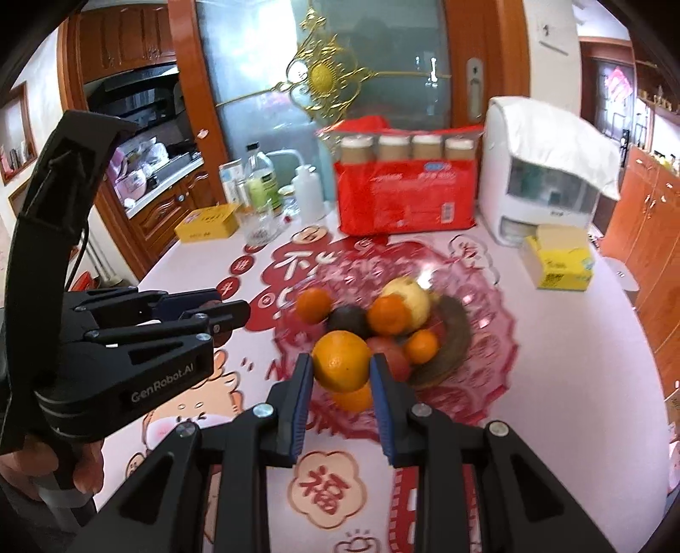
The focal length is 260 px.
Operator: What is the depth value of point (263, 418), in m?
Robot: I'd say 0.076 metres.
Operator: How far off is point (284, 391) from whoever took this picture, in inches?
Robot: Estimated at 3.8 inches.
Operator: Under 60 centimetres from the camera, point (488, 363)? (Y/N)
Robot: Y
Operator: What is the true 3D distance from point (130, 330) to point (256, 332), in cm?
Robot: Approximately 29.7 centimetres.
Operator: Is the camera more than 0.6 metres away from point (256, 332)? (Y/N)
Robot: N
